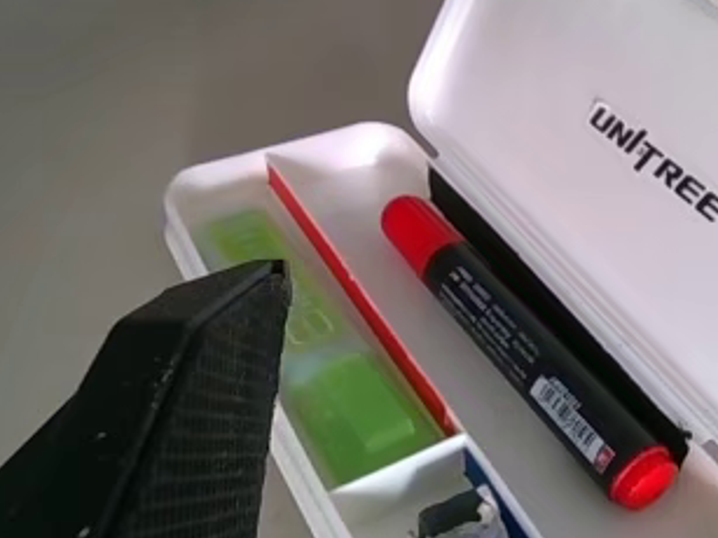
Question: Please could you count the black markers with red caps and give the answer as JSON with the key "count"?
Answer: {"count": 1}

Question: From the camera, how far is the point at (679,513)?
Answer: 227 millimetres

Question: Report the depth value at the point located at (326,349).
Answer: 276 millimetres

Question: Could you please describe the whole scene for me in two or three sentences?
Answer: An open white plastic case with compartments sits on a plain grey surface, with the word UNITREE on its lid. Inside are a black marker with a red cap and, in a narrower compartment, some bright green items. A dark, ridged gripper finger reaches in from the lower left.

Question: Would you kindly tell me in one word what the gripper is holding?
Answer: Nothing

